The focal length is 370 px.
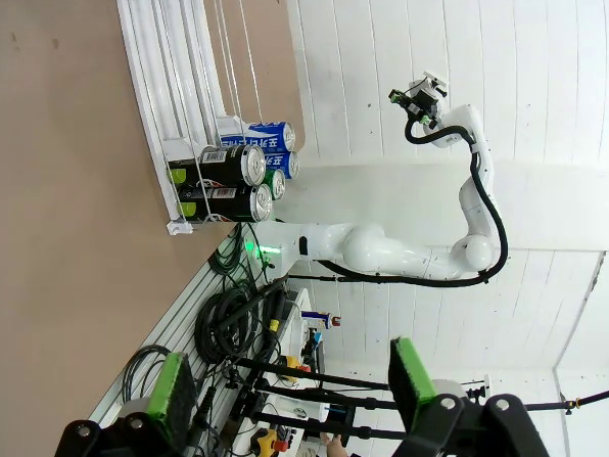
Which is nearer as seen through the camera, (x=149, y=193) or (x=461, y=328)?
(x=149, y=193)

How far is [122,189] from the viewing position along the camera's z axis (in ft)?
1.444

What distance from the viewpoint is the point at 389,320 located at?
105.11 inches

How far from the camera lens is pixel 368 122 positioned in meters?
2.001

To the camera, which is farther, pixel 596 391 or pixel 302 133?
pixel 596 391

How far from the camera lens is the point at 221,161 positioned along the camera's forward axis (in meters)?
0.472

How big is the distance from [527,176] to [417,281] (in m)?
1.340

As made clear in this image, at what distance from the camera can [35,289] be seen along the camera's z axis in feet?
1.027

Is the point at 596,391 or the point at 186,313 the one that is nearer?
the point at 186,313

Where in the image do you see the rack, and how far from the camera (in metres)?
[171,103], 0.508 metres

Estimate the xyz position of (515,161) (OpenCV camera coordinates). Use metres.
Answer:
(1.198, -0.389, 1.848)

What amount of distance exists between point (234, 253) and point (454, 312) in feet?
6.524

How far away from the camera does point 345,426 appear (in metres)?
0.947

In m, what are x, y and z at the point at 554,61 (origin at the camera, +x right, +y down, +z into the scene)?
(1.322, -0.891, 1.503)

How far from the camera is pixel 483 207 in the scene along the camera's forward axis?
0.966m

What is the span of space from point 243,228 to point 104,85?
712mm

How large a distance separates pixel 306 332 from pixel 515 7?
186.7 centimetres

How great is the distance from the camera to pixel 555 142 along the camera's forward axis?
171.3 centimetres
